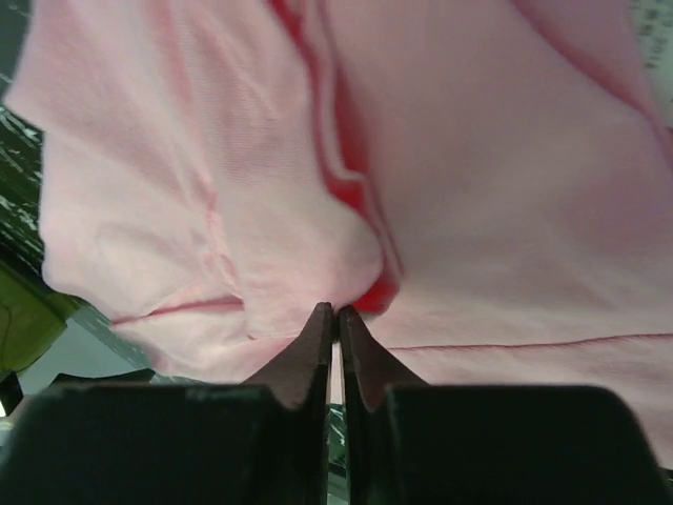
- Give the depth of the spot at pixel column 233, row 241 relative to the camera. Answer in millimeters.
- Around 160 mm
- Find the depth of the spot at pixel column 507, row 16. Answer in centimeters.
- Around 7.3 cm
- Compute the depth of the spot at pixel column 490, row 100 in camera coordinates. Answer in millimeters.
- Around 84 mm
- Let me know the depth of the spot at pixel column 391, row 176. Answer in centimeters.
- Around 11.2 cm
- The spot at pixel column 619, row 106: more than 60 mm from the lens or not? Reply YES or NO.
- YES
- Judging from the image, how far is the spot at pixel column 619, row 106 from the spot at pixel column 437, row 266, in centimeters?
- Around 6.5 cm
